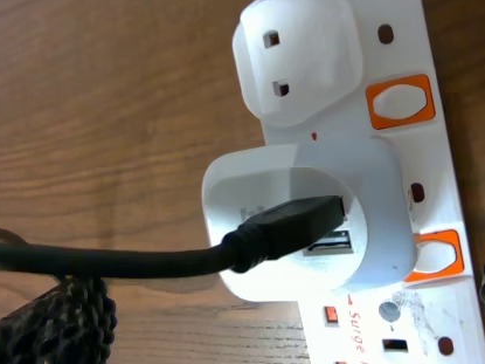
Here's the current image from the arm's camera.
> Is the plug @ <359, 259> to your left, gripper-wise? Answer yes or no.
No.
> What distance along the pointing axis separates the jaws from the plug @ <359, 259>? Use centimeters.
1
